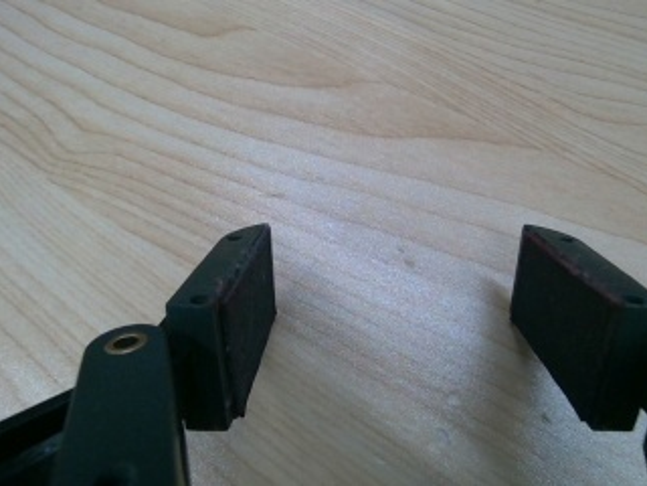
depth to the surface at (447, 65) (centimetres): 14.9
the surface at (494, 142) z-depth (centimetres): 13.2
distance between the surface at (423, 71) and the surface at (447, 65) (centimetres): 0.9
the surface at (423, 71) camera range (centimetres): 14.8
depth at the surface at (176, 436) (centimetres): 5.0
3D distance between the surface at (176, 436) and the surface at (538, 163) (centimetres): 12.1
